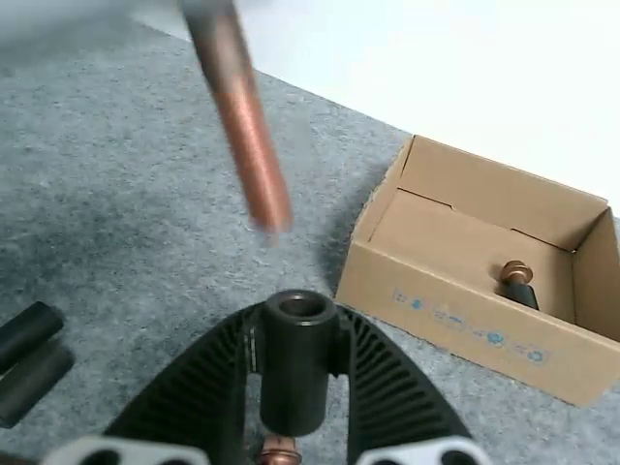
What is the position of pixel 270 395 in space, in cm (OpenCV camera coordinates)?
(-1.4, 4.5, 12.0)

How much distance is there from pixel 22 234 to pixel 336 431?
213 millimetres

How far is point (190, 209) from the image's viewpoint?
302mm

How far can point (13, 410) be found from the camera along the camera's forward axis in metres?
0.180

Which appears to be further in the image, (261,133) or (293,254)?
(293,254)

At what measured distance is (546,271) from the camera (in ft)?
1.046

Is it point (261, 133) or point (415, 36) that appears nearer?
point (261, 133)

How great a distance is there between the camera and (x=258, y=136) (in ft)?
0.322

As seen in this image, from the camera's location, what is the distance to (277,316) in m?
0.110

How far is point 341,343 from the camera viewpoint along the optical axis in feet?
0.382

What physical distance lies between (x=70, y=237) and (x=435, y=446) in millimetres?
258

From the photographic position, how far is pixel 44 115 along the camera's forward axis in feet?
1.181

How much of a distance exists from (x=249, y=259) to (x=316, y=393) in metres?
0.165

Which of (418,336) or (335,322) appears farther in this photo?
(418,336)

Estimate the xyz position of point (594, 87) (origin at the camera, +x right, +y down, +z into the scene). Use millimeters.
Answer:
(222, -118, 357)

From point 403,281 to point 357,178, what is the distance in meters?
0.154

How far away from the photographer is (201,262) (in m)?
0.268

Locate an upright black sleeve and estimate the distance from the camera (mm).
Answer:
(294, 364), 114 mm

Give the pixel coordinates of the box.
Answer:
(475, 281)
